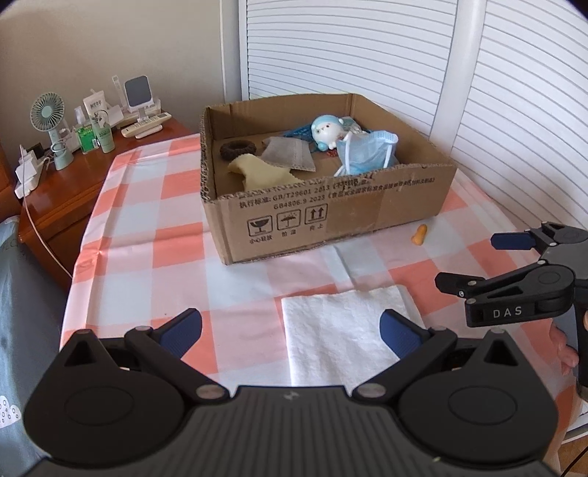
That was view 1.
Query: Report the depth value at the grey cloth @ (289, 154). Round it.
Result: The depth of the grey cloth @ (289, 154) is 32 centimetres.
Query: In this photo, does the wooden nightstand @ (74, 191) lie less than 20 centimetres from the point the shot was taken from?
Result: No.
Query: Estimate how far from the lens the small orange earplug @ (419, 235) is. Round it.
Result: Looking through the camera, the small orange earplug @ (419, 235) is about 26 centimetres away.
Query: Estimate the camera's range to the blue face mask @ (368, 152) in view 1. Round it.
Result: The blue face mask @ (368, 152) in view 1 is at a depth of 24 centimetres.
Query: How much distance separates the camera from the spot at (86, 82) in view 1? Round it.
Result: The estimated depth of the spot at (86, 82) in view 1 from the camera is 55 centimetres.
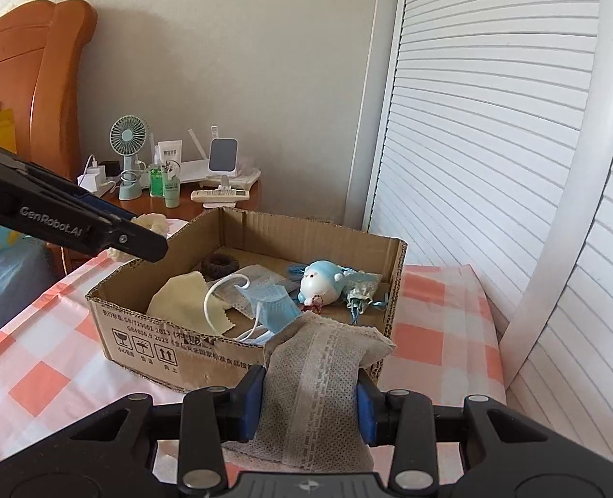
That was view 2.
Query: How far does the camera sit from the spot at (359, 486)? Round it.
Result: The distance from the camera to the spot at (359, 486) is 5 centimetres.
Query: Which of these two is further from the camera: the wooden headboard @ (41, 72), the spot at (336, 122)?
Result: Between the spot at (336, 122) and the wooden headboard @ (41, 72), the one that lies farther from the camera is the spot at (336, 122).
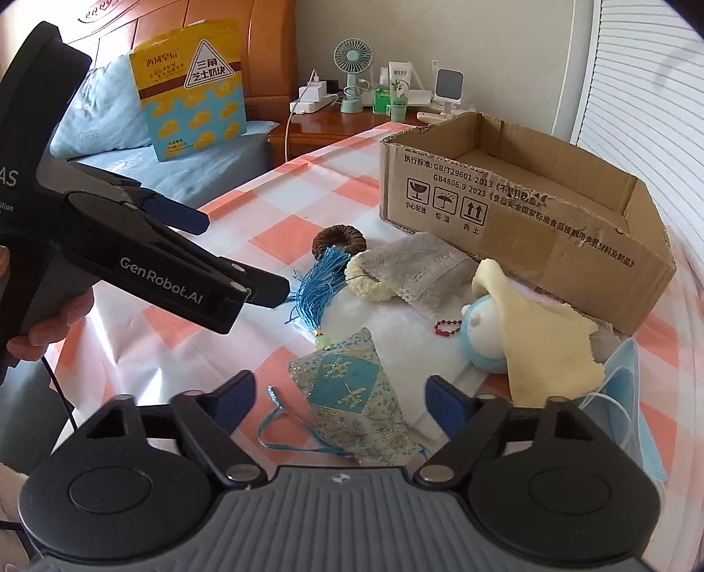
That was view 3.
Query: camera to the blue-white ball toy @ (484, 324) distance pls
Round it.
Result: In camera coordinates, the blue-white ball toy @ (484, 324) has a depth of 16 centimetres.
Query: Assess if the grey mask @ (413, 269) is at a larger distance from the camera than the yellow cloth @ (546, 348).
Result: Yes.
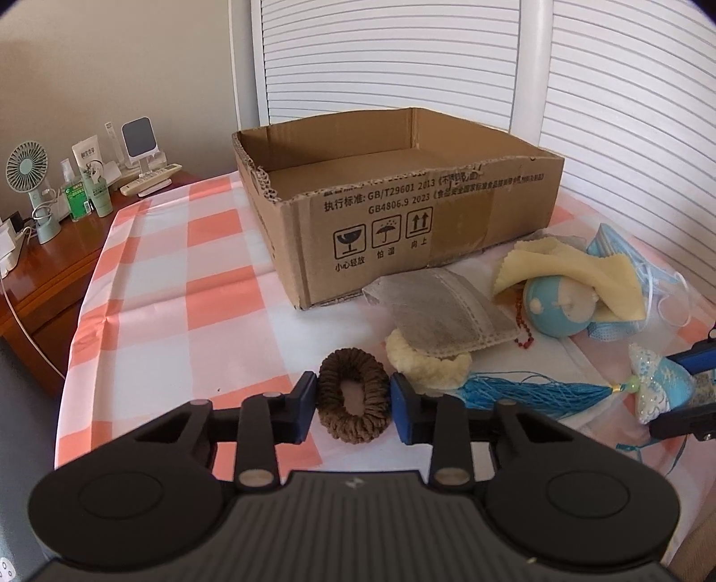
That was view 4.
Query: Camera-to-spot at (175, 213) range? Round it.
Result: The image puts the spot at (175, 213) at a depth of 33 centimetres.
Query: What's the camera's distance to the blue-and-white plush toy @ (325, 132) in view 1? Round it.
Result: The camera's distance to the blue-and-white plush toy @ (325, 132) in view 1 comes out to 34 centimetres.
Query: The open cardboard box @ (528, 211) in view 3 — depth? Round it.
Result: The range from the camera to the open cardboard box @ (528, 211) in view 3 is 20 centimetres.
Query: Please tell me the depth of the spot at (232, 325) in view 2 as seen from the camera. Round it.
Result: The camera's distance to the spot at (232, 325) in view 2 comes out to 35 centimetres.
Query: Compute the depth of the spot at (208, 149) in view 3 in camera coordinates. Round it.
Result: From the lens, the spot at (208, 149) in view 3 is about 66 centimetres away.
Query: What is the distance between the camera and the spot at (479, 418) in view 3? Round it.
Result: The spot at (479, 418) in view 3 is at a depth of 8 centimetres.
